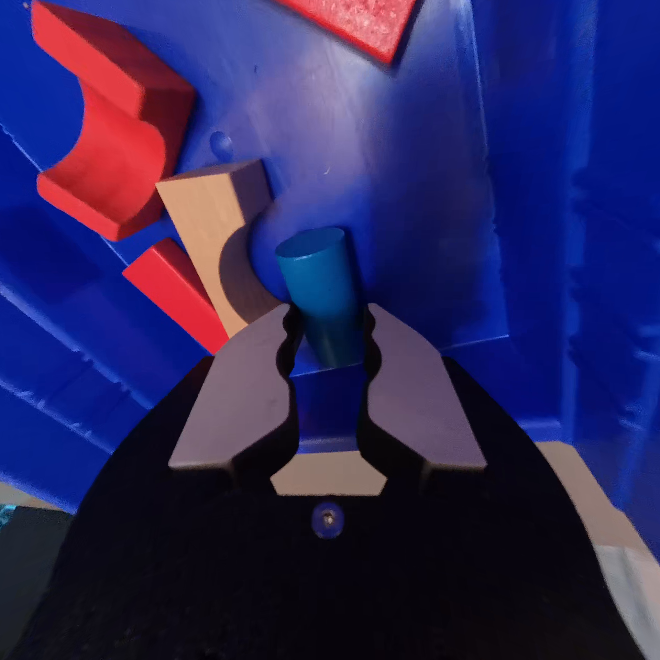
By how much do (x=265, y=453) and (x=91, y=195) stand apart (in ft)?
0.396

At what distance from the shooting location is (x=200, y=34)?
3.64 inches

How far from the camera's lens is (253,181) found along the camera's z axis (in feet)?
0.346

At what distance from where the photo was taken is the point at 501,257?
11.8 centimetres

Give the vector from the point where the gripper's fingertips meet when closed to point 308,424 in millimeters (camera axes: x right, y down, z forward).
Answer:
(-12, 65, 15)

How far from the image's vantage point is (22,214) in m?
0.124

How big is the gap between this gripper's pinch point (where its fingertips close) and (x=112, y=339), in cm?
11.6

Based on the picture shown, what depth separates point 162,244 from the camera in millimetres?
135

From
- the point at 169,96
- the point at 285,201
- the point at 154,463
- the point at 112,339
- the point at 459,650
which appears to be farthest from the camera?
the point at 112,339

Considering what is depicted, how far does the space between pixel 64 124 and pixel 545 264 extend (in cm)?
19.3

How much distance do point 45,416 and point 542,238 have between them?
7.84 inches

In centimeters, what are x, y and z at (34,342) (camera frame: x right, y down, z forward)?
(-12.9, 0.5, 12.1)

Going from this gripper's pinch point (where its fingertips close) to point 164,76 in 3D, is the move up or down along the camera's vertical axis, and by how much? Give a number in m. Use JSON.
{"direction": "up", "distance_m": 0.073}

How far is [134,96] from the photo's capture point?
0.081 metres

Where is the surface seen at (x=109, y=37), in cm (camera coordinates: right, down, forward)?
(-6.6, -8.8, 8.3)

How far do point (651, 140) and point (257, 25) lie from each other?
0.362 feet

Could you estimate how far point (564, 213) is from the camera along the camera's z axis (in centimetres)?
6.5

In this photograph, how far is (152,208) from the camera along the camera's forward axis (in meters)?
0.124

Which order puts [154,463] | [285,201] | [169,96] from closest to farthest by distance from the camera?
[154,463], [169,96], [285,201]

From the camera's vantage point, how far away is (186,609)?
1.56 inches

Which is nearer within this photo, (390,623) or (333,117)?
(390,623)

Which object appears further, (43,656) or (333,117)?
(333,117)

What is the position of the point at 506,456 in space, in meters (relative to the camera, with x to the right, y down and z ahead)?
(0.040, 0.029, 0.063)

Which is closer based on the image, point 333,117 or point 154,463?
point 154,463

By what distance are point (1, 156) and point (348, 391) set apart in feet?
0.641

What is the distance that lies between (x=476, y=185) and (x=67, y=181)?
0.156 meters

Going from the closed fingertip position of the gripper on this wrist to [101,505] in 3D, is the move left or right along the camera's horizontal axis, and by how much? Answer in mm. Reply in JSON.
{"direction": "left", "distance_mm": 45}
